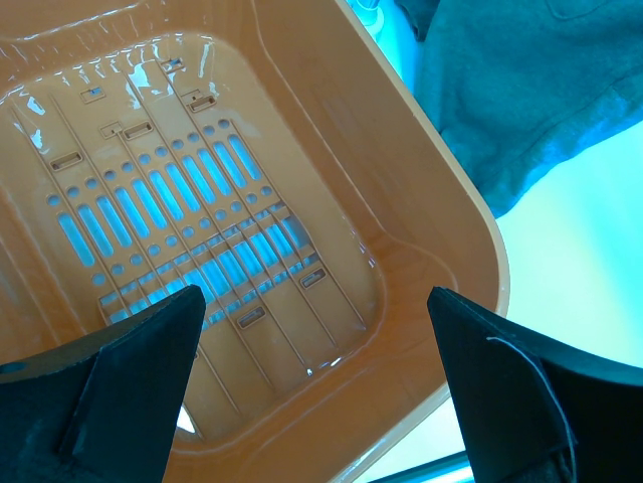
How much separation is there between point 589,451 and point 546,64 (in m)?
0.37

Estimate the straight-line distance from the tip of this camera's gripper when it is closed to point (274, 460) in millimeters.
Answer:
147

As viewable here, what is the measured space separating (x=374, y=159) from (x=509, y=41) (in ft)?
0.62

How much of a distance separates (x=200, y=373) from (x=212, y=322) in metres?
0.04

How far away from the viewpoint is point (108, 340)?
0.298 ft

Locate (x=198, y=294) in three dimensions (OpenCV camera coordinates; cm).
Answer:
(-4.6, 1.8, 14.3)

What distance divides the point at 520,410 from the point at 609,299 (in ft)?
1.50

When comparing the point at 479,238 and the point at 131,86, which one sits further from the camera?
the point at 131,86

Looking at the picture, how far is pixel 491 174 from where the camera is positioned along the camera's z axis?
0.39 meters

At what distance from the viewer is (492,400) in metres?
0.10

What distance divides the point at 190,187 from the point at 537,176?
0.32m

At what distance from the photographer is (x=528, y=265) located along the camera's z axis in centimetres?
42.8

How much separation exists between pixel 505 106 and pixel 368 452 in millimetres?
332

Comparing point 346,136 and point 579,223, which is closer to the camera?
point 346,136

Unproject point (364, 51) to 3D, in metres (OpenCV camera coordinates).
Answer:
(0.026, -0.124, 0.249)

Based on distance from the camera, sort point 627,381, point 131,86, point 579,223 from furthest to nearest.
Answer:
point 579,223 > point 131,86 > point 627,381

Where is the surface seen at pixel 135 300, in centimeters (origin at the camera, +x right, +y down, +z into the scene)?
(-15.2, 4.5, 31.5)

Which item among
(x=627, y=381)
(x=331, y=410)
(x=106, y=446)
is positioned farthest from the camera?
(x=331, y=410)

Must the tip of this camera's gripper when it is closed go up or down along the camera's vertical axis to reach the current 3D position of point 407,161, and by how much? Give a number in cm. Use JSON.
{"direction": "up", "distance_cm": 7.6}

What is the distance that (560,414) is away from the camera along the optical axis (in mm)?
71

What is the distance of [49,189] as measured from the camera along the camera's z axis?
1.049 ft

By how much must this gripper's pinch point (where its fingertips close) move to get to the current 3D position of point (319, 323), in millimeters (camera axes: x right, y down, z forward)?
(-1, 50, 197)

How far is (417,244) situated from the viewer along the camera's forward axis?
0.977ft

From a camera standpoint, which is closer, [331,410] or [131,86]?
[331,410]

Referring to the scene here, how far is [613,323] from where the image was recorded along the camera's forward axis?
43.5 centimetres

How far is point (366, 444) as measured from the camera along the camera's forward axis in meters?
0.20

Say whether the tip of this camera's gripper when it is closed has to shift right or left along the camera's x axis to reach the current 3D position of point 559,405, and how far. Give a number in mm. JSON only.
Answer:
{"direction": "right", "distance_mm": 45}
